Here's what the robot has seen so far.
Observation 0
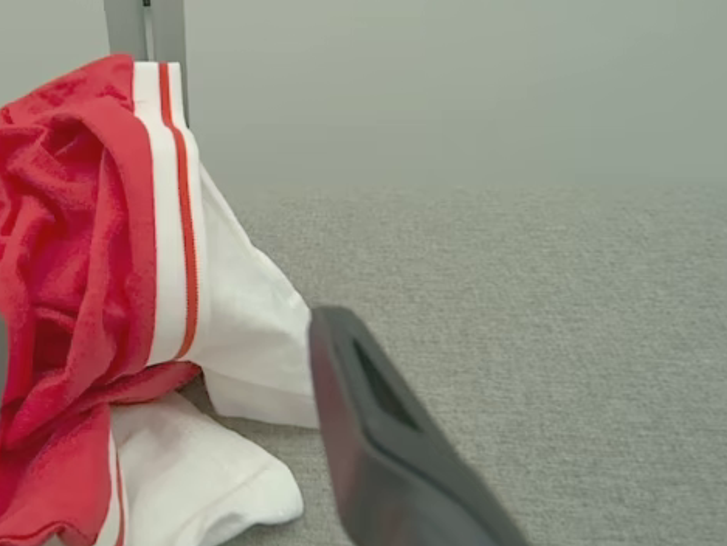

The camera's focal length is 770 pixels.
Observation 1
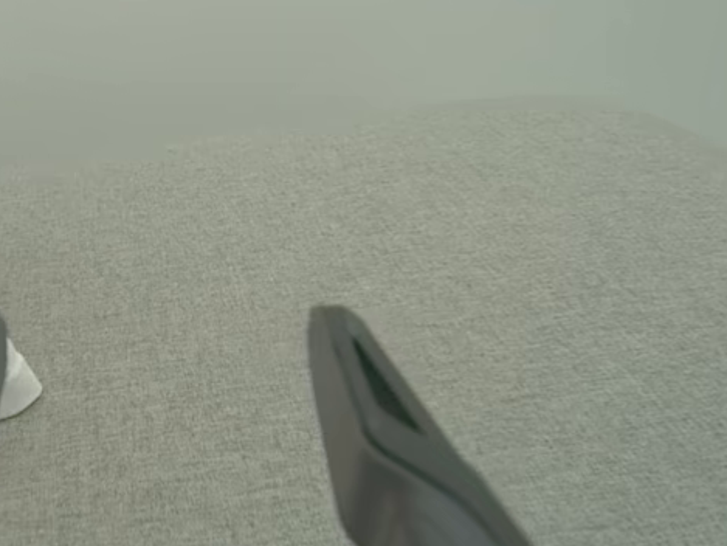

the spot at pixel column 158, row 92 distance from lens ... 74 centimeters.
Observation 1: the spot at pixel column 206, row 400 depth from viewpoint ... 26 centimeters.
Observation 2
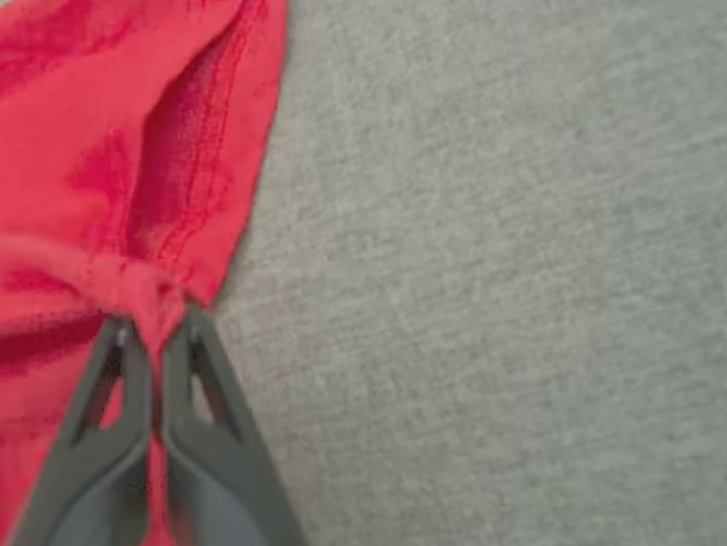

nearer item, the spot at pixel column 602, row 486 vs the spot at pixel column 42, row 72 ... The spot at pixel column 602, row 486.
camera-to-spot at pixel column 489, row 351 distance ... 15 centimeters.
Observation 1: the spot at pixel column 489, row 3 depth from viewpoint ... 81 centimeters.
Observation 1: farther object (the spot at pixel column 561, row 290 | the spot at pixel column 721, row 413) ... The spot at pixel column 561, row 290.
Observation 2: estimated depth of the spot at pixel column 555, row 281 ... 15 centimeters.
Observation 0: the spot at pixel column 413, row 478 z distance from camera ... 9 centimeters.
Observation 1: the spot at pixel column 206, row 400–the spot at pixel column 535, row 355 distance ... 12 centimeters.
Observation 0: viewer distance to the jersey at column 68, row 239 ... 23 centimeters.
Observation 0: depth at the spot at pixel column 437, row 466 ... 9 centimeters.
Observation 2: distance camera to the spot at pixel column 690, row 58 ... 17 centimeters.
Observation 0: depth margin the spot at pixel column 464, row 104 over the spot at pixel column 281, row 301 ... 53 centimeters.
